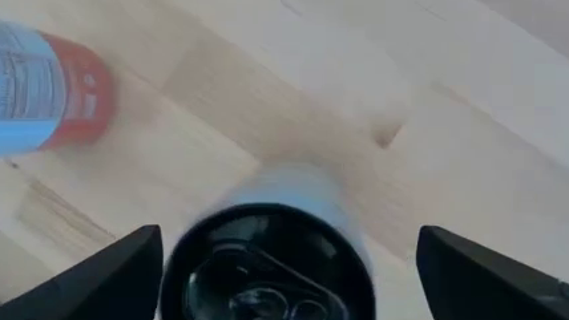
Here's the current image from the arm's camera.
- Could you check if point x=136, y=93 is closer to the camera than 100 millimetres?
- No
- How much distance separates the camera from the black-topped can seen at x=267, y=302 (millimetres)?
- Approx. 106 millimetres
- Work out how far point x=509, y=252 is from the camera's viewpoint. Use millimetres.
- Approx. 255 millimetres
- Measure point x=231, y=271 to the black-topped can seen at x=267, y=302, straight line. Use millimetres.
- Approx. 12 millimetres
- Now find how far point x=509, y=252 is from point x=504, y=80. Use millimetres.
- Approx. 98 millimetres
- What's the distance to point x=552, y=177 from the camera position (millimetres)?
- Approx. 250 millimetres
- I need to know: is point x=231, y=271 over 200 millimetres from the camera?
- No
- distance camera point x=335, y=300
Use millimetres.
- Approx. 106 millimetres
